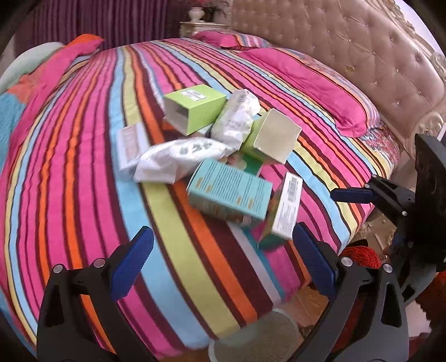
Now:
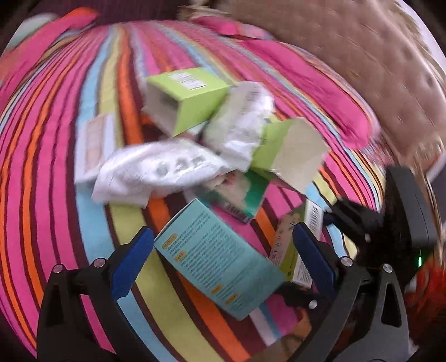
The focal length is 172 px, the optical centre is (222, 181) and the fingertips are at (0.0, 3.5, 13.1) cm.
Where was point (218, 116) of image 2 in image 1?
[220, 117]
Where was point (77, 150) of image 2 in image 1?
[117, 150]
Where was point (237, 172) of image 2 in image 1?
[236, 155]
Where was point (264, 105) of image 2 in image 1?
[250, 104]
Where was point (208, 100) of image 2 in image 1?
[212, 107]
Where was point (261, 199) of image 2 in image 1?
[256, 174]
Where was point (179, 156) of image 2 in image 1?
[194, 143]
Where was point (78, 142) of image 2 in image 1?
[116, 144]
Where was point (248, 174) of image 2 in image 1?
[244, 158]
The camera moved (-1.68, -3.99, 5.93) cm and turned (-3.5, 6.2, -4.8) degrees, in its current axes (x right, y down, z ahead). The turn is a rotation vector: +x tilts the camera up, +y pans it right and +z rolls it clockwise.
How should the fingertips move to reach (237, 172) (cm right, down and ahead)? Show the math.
Same point in image 1: (236, 155)
Lens distortion: small
With the camera's turn undone = (236, 155) rotated by (3.5, -6.2, 4.8) degrees = (220, 145)
Shift in y = 145 - 172 = -27 px
Pixels from centre = 145 - 181 = -36 px
Depth = (focal length * move down - pixels from centre * move ahead) / shift = (172 * (-3.99) - (-36) * 5.93) / (-27) = (-686.28 - (-213.48)) / (-27) = -472.8 / (-27) = 17.5 cm
Right of the camera = (x - centre x) * depth / focal length = (237 - 222) * 17.5 / 172 = 1.5 cm
Down from the camera = (y - centre y) * depth / focal length = (172 - 181) * 17.5 / 172 = -0.9 cm
From the fingertips = (right, down, depth) - fingertips = (1.5, -0.9, 17.5) - (0.0, 3.5, 13.1) = (1.5, -4.4, 4.4) cm
Would the fingertips close on that exact spot? no
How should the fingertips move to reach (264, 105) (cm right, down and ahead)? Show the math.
Same point in image 1: (250, 104)
Lens distortion: small
With the camera's turn undone = (250, 104) rotated by (3.5, -6.2, 4.8) degrees = (239, 94)
Shift in x = 239 - 264 = -25 px
Pixels from centre = 239 - 222 = 17 px
Depth = (focal length * move right - pixels from centre * move ahead) / shift = (172 * (-1.68) - 17 * 5.93) / (-25) = (-288.96 - 100.81) / (-25) = -389.77 / (-25) = 15.6 cm
Right of the camera ~ 4.2 cm
Down from the camera ~ -7.6 cm
From the fingertips = (right, down, depth) - fingertips = (4.2, -7.6, 15.6) - (0.0, 3.5, 13.1) = (4.2, -11.1, 2.5) cm
Would the fingertips close on that exact spot? no
